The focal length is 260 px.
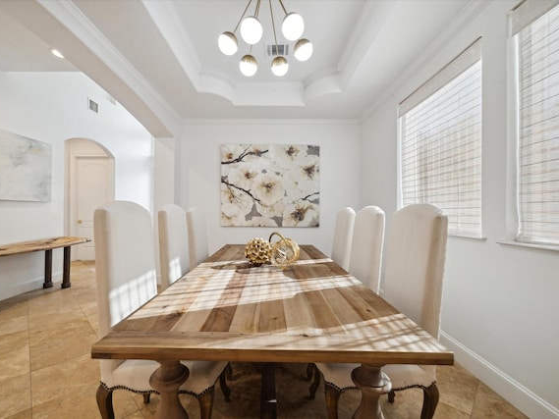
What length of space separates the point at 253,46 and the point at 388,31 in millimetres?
1323

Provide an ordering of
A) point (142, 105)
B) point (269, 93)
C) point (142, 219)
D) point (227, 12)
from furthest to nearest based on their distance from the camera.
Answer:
1. point (269, 93)
2. point (142, 105)
3. point (227, 12)
4. point (142, 219)

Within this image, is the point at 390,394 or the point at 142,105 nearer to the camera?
the point at 390,394

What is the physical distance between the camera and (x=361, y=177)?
13.4ft

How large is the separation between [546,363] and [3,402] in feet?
9.87

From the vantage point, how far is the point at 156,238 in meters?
3.96

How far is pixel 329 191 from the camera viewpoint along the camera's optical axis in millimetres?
4091

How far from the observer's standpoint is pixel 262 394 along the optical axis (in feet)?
3.60

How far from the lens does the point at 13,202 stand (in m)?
3.13

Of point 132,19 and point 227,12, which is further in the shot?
point 227,12

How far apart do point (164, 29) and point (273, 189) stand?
2.40 meters

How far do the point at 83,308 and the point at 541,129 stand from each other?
4.23 meters

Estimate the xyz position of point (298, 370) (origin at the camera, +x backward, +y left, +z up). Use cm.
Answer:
(-182, -13, -114)

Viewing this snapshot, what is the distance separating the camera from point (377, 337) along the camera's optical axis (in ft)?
2.45

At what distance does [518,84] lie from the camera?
1.61 m

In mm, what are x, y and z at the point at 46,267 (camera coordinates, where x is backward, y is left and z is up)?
(-3440, 3248, -808)

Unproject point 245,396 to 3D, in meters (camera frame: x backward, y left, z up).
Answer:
(-1.53, 0.21, -1.12)

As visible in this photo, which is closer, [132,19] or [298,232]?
[132,19]

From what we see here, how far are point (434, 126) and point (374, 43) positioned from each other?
0.90 meters

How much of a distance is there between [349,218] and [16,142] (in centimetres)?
415

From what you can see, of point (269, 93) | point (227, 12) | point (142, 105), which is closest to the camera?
point (227, 12)

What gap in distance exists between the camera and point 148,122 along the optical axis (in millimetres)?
3320

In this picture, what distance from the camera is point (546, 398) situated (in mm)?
1391
